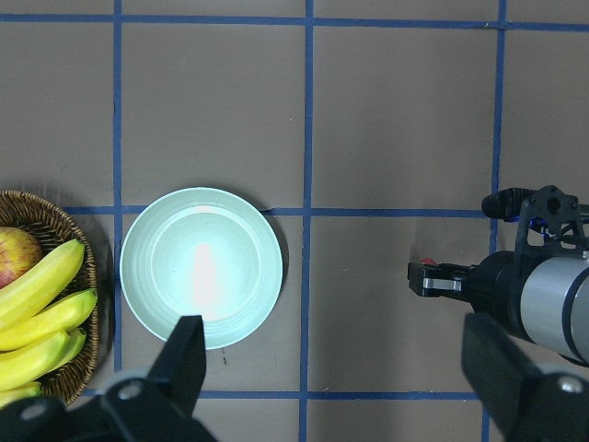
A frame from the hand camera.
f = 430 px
| pixel (124, 36) z-depth | 52.5cm |
| pixel (202, 167) z-depth | 53.4cm |
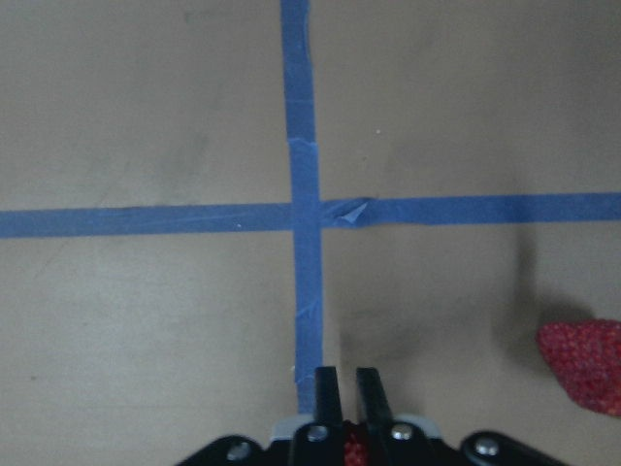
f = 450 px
| pixel (319, 90) z-depth | 15.4cm |
| pixel (227, 60) z-depth | 15.3cm |
